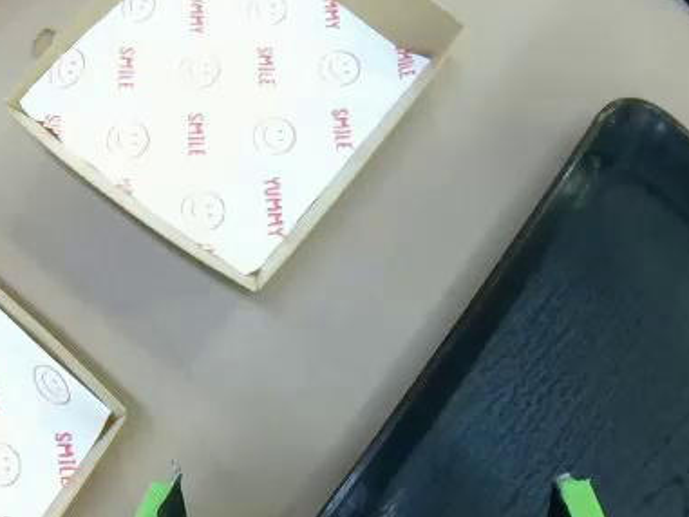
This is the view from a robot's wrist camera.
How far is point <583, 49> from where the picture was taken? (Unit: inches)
12.0
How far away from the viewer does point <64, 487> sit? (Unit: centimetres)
22.9
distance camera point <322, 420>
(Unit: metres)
0.247
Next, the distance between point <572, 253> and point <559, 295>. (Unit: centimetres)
2.0
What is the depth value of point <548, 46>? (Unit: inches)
11.9
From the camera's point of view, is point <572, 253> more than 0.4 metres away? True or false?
False
